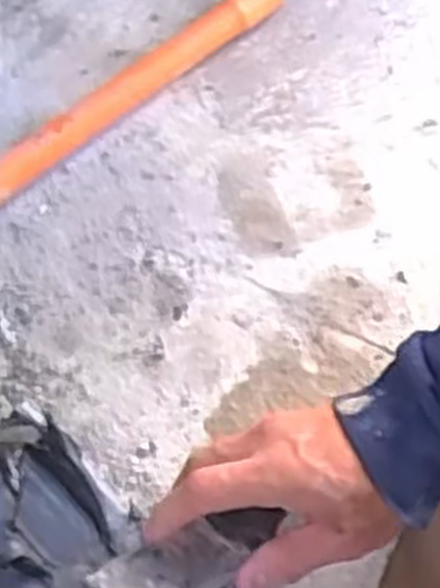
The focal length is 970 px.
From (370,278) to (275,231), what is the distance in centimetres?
6.8

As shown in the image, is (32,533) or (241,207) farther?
(241,207)

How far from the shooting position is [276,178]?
65.2cm

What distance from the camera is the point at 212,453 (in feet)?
1.638

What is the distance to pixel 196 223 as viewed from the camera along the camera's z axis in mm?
634

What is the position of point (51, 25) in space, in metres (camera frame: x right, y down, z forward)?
(-0.122, -0.194, 0.684)

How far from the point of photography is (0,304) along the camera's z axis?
60.2 centimetres

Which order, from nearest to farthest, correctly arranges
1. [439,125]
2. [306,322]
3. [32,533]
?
[32,533], [306,322], [439,125]

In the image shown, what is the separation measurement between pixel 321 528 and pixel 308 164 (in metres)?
0.267

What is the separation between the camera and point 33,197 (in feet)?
2.081

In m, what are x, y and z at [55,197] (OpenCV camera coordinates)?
(-0.108, -0.064, 0.634)

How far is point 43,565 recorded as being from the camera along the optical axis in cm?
51.8

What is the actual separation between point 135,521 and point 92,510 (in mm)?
24

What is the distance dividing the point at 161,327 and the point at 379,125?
215mm

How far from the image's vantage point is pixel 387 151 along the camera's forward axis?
67.0cm

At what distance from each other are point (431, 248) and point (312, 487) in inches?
9.06

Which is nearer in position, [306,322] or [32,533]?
[32,533]

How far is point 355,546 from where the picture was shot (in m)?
0.478

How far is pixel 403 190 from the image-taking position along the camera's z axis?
2.156 ft

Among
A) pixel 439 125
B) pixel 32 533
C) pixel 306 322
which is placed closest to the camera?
pixel 32 533

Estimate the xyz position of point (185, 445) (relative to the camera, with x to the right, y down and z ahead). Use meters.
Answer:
(-0.021, 0.087, 0.578)

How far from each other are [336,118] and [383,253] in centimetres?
10.7
